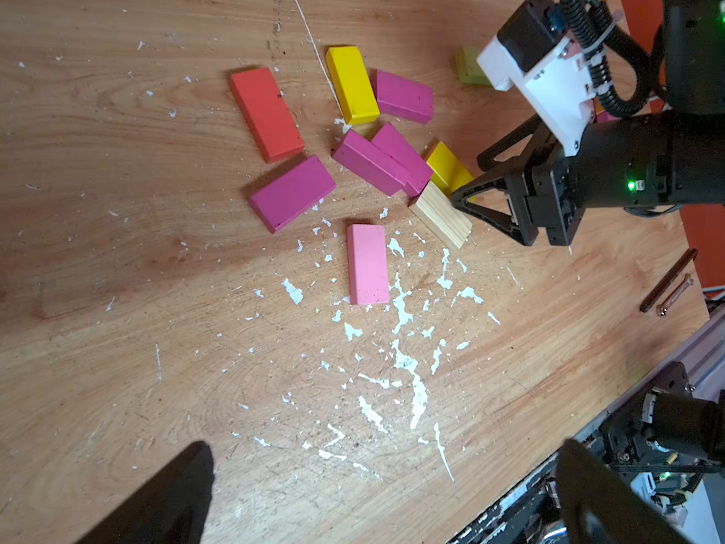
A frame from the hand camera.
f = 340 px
Is the gripper's aim off the light pink block @ (366,236) by no more than 50 millimetres? Answer yes or no. Answer: yes
Should you shift left or right to be lined up with the green block @ (465,72)? Use a full sentence. Answer: To bring the tool in line with the green block @ (465,72), nudge it right.
Gripper needs to face the yellow block @ (346,66). What's the shift across and up/down? Use a full sentence. Answer: You point straight at the yellow block @ (346,66) after moving 31 millimetres left and 97 millimetres up.
How deep is the light pink block @ (366,236) relative to the fingertips, in the gripper's pointing direction? Use a full sentence. Answer: Counting only the direction the gripper points, the light pink block @ (366,236) is ahead of the jaw tips by 193 millimetres.
Please estimate how far the green block @ (465,72) lies ahead of the gripper tips along its pointing axis. Use a full sentence. Answer: Measured along the approach axis, the fingertips are short of the green block @ (465,72) by 341 millimetres.
